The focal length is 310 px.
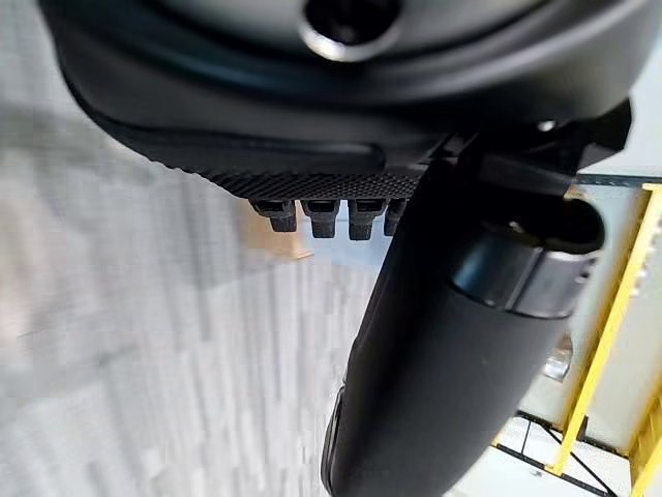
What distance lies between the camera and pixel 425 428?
0.204 ft

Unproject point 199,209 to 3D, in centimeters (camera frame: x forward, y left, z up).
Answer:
(71.9, 33.9, 12.1)

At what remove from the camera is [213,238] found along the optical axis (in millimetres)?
768

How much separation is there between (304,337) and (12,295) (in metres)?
0.813

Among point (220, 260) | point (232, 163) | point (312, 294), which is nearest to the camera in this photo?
point (232, 163)

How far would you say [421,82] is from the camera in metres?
0.043

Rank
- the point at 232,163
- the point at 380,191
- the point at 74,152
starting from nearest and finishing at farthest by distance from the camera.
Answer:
1. the point at 232,163
2. the point at 380,191
3. the point at 74,152

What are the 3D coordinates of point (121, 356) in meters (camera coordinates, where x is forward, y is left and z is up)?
(0.662, 0.478, -0.200)

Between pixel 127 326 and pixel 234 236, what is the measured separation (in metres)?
0.307

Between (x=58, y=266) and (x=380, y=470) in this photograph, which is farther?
(x=58, y=266)

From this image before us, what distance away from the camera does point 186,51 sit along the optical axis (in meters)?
0.042

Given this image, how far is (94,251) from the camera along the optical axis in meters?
0.575

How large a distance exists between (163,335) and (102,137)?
0.434m

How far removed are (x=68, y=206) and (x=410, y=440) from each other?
683 mm

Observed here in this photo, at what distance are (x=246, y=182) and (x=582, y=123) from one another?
7.8 cm

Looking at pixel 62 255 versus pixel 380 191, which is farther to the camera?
pixel 62 255

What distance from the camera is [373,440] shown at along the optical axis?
0.216 ft

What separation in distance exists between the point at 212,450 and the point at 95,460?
0.345 m

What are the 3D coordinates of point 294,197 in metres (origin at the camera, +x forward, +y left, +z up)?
(0.101, 0.017, 0.021)

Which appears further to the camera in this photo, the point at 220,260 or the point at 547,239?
the point at 220,260

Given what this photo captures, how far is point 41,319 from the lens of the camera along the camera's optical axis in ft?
1.765

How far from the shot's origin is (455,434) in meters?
0.062

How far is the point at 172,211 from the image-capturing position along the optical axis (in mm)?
670
